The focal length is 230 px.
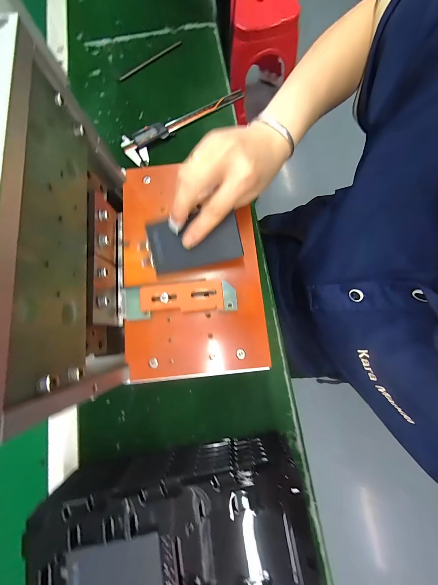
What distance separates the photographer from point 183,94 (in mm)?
407

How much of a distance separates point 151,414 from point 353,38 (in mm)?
504

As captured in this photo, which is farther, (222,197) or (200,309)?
(200,309)

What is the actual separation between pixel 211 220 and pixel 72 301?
0.413 ft

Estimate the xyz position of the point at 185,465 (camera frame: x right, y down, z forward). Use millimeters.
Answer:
(-41, 212, 291)

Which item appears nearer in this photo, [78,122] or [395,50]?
[78,122]

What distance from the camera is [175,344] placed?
22.9 centimetres

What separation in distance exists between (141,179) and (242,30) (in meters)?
1.031

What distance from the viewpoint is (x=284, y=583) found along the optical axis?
0.238 meters

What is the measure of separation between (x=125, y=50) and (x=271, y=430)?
0.705 meters

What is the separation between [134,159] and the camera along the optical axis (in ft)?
1.242

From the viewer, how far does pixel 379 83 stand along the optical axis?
221mm

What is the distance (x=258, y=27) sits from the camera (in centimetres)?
79.3

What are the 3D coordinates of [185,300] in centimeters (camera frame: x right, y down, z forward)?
(-3.2, 0.8, 22.0)

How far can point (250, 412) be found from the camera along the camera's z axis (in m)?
0.339

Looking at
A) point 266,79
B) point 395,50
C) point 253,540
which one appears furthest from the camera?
point 266,79

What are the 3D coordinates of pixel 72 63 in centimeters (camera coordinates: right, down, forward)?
(-27.6, -43.1, 41.3)

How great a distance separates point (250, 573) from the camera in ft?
0.780

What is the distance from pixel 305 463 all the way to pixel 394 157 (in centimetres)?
35.9

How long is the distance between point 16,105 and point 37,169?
0.032 meters

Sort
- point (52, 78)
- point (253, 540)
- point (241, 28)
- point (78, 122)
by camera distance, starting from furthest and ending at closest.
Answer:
point (241, 28), point (253, 540), point (78, 122), point (52, 78)

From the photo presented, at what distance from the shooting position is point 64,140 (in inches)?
6.57

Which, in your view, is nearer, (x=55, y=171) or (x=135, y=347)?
(x=55, y=171)
